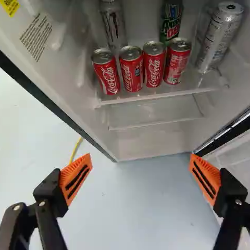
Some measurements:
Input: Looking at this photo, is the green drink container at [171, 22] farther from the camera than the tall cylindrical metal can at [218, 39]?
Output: Yes.
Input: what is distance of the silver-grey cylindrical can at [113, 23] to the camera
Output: The depth is 359 millimeters.
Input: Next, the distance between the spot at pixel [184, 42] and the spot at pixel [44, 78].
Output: About 303 millimeters.
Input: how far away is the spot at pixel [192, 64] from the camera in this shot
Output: The depth is 386 millimeters.
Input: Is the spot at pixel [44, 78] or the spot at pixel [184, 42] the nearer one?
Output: The spot at pixel [44, 78], by the look of it.
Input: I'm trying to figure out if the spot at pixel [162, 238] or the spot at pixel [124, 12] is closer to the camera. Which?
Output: Going with the spot at pixel [124, 12].
